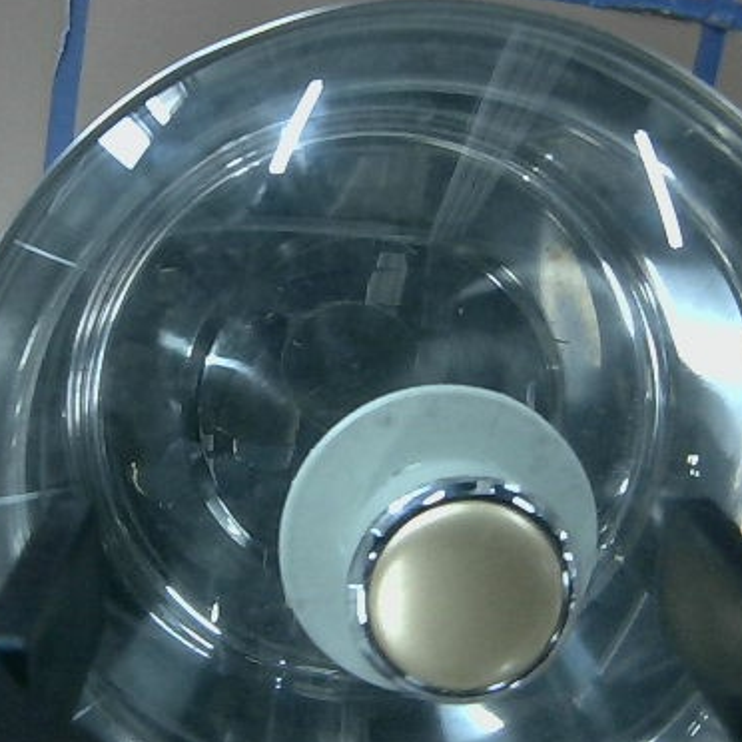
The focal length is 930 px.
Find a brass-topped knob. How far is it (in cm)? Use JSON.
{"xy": [463, 575], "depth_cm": 17.2}
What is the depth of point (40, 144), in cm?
35.5
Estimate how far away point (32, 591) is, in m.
0.117
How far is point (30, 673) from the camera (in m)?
0.110
